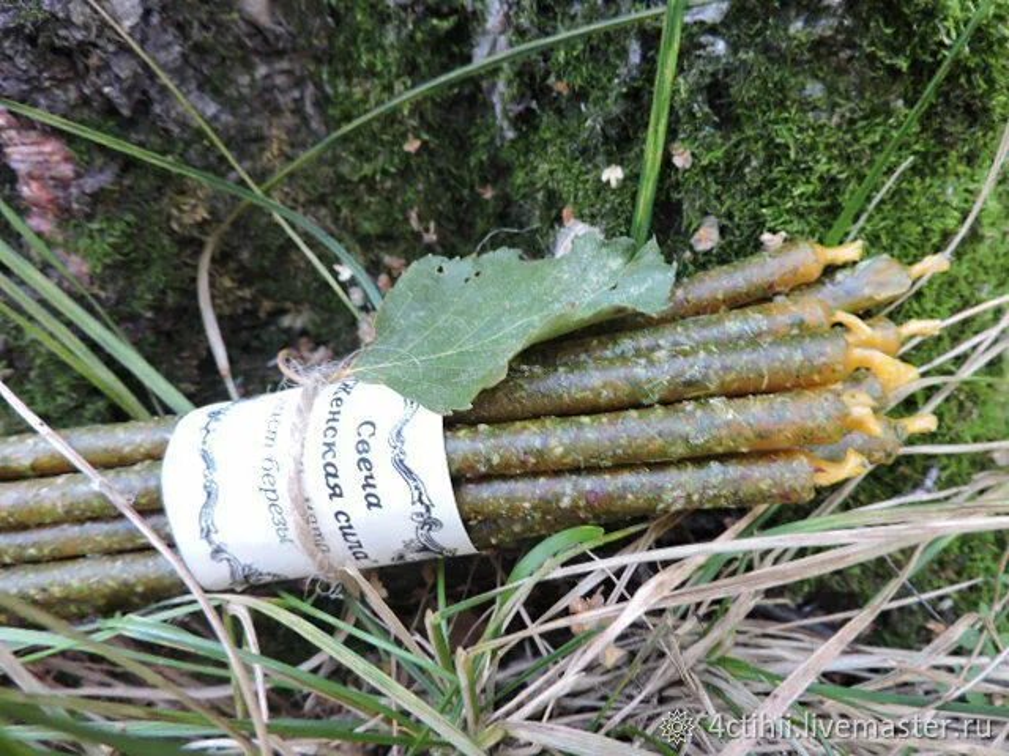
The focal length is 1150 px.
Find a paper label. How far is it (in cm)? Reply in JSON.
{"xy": [335, 481], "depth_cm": 17.7}
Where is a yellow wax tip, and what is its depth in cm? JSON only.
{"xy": [883, 367], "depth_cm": 18.1}
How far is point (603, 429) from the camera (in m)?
0.174
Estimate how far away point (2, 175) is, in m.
0.204
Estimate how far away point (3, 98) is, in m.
0.192
